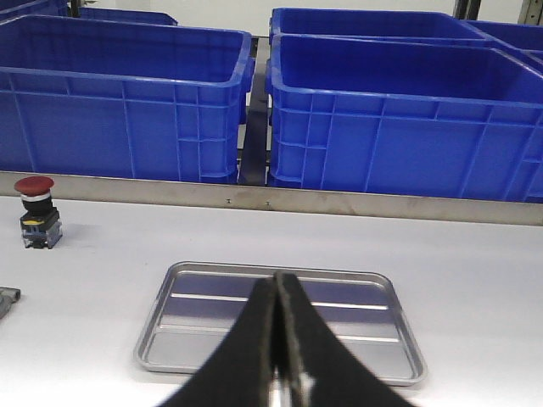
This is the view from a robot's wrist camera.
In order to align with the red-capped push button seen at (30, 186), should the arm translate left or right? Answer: left
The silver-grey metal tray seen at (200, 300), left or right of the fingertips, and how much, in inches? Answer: left: 2.8 in
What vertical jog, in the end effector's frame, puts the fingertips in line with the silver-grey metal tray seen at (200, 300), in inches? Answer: down: 6.7 in
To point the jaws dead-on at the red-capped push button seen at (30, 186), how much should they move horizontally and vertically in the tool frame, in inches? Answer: left: 10.3 in, down: 3.2 in
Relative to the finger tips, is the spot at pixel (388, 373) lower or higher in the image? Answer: lower
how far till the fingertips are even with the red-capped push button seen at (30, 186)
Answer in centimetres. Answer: 32.8 cm
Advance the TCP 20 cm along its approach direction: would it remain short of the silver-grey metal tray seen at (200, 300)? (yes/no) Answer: yes
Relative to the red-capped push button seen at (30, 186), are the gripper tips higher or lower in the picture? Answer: lower
